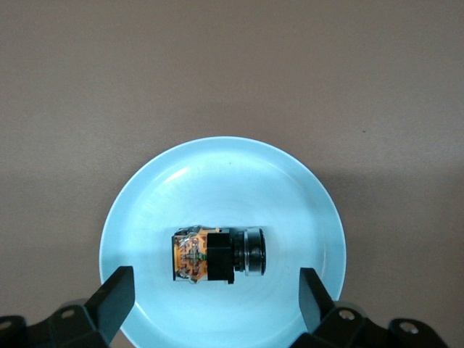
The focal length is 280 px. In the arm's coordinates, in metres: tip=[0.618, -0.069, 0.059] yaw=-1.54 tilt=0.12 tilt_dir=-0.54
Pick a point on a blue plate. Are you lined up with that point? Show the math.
Blue plate: at (220, 181)
Spot straight below the gripper: (216, 265)
Offset right in the picture ~ 0.004 m
Offset up in the picture ~ 0.060 m
Picture right, in the arm's axes = (cos(yaw), sin(yaw)) = (cos(-1.54), sin(-1.54)) = (0.031, -1.000)
Picture up, in the arm's axes = (-sin(yaw), cos(yaw)) = (1.000, 0.031)
Move = offset right * picture right + offset up * picture up = 0.004 * (0.031, -1.000) + 0.060 * (1.000, 0.031) = (0.060, -0.002) m
New position = tip + move = (0.618, -0.069) + (0.060, -0.002) = (0.678, -0.071) m
Distance to move = sqrt(0.060**2 + (-0.002)**2) = 0.060 m
Lined up (within 0.02 m)? 0.060 >= 0.02, so no
